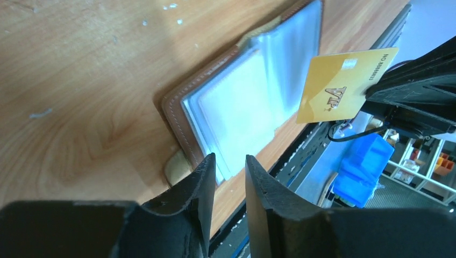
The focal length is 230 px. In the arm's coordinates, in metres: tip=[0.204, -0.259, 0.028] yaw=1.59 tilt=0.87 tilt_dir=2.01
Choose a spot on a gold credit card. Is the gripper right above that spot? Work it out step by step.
Gold credit card: pixel (344, 73)
Where the gripper would land: (215, 149)
Offset right in the image: about 0.079 m
Offset up in the image: about 0.045 m
Image right, in the arm's axes = (cos(yaw), sin(yaw)) = (cos(1.59), sin(1.59)) = (-0.019, 1.000)
Image up, in the arm's axes = (-sin(yaw), cos(yaw)) = (-1.000, -0.019)
Move = offset right * image right + offset up * image up = 0.079 * (-0.019, 1.000) + 0.045 * (-1.000, -0.019) = (-0.047, 0.078) m
Goal = tip + move = (0.204, -0.259) + (-0.047, 0.078) = (0.157, -0.181) m
Length of the move = sqrt((-0.047)^2 + 0.078^2) = 0.091 m
Lined up (within 0.02 m)? 0.091 >= 0.02, so no
